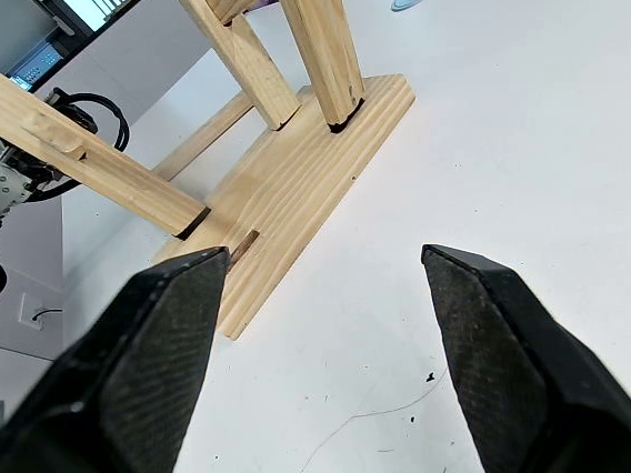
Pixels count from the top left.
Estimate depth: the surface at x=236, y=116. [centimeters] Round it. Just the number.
49

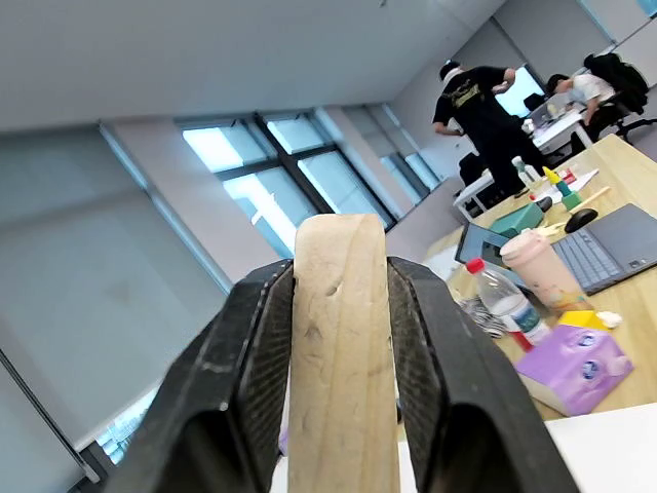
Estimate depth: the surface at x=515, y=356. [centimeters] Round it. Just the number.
62

